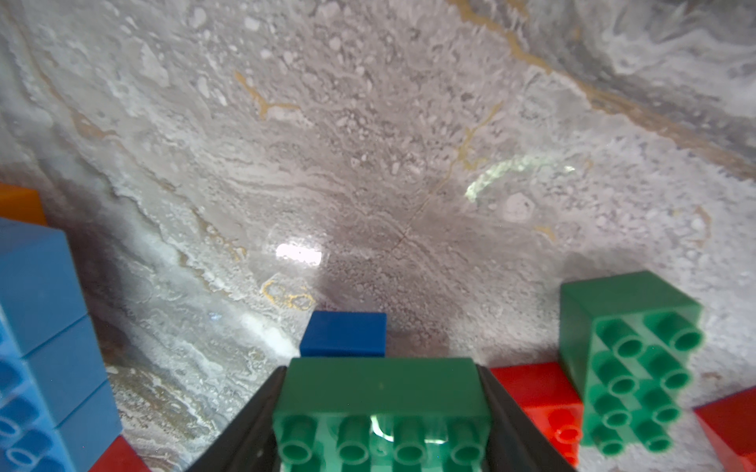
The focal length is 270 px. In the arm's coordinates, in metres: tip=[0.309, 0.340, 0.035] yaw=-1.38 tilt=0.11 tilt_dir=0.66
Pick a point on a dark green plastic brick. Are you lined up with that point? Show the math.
Dark green plastic brick: pixel (382, 408)
Going straight down, the gripper lands at: (380, 382)
Gap right in the picture ≈ 0.002 m
Gap up in the picture ≈ 0.010 m, ignoring height (the point only appears below the landing spot because of the viewpoint)
Picture right, in the arm's axes = (cos(yaw), sin(yaw)) = (cos(-1.38), sin(-1.38)) = (0.190, -0.982)
Picture up, in the arm's axes = (-sin(yaw), cos(yaw)) = (0.982, 0.190)
Move = gap right · picture right + gap up · picture up = 0.002 · (0.190, -0.982) + 0.010 · (0.982, 0.190) = (0.010, 0.000) m
New position = tip + move = (0.309, 0.340) + (0.010, 0.000) = (0.319, 0.340) m
Length of the move = √(0.010² + 0.000²) = 0.010 m
Lined up (within 0.02 m)? 0.010 < 0.02, so yes
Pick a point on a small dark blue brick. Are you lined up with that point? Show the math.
Small dark blue brick: pixel (343, 333)
Going straight down, the gripper lands at: (380, 382)
Gap right in the picture ≈ -0.014 m
Gap up in the picture ≈ 0.010 m
Picture right, in the arm's axes = (cos(yaw), sin(yaw)) = (cos(-1.38), sin(-1.38)) = (0.190, -0.982)
Picture up, in the arm's axes = (-sin(yaw), cos(yaw)) = (0.982, 0.190)
Move = gap right · picture right + gap up · picture up = -0.014 · (0.190, -0.982) + 0.010 · (0.982, 0.190) = (0.007, 0.016) m
New position = tip + move = (0.309, 0.340) + (0.007, 0.016) = (0.316, 0.356) m
Length of the move = √(0.007² + 0.016²) = 0.017 m
Lined up (within 0.02 m)? 0.017 < 0.02, so yes
